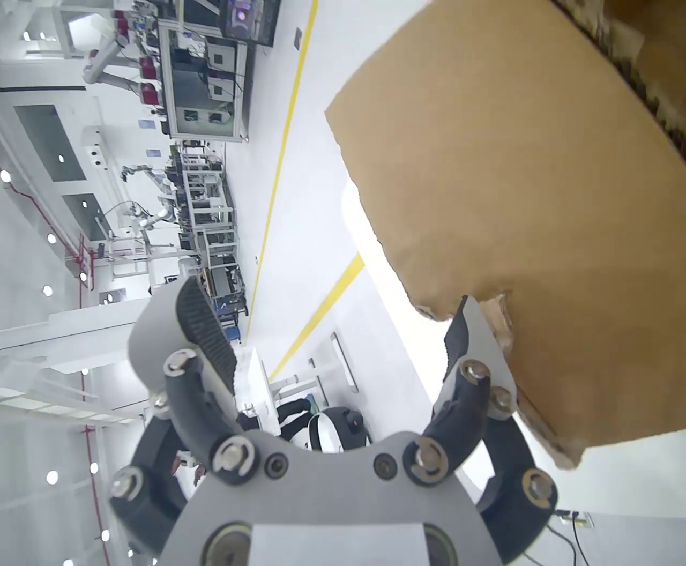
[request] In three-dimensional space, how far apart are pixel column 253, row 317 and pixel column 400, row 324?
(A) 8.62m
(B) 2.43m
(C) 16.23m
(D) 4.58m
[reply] D
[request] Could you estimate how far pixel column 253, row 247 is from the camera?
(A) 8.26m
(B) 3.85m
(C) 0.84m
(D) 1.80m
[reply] B
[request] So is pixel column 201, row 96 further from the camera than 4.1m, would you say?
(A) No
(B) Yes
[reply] A
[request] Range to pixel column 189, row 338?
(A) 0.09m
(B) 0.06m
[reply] A
